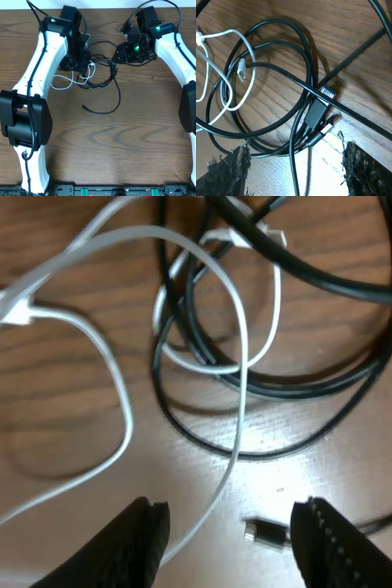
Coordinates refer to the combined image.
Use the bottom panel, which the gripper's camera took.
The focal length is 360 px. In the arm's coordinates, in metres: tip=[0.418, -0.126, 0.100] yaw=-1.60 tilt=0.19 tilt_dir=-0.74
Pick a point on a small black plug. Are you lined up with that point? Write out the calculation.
Small black plug: at (264, 533)
Going straight down, the gripper lands at: (205, 395)
Offset right in the picture ≈ 0.037 m
Offset up in the picture ≈ -0.097 m
Picture right, in the arm's axes = (cos(yaw), sin(yaw)) = (cos(-1.60), sin(-1.60)) = (-0.029, -1.000)
Picture up, in the arm's axes = (-sin(yaw), cos(yaw)) = (1.000, -0.029)
Move = offset right * picture right + offset up * picture up = 0.037 * (-0.029, -1.000) + (-0.097) * (1.000, -0.029) = (-0.098, -0.034) m
Goal = tip + move = (0.418, -0.126) + (-0.098, -0.034) = (0.320, -0.160) m
Distance to move = sqrt((-0.098)^2 + (-0.034)^2) = 0.104 m
Lined up (within 0.02 m)? 0.104 >= 0.02, so no
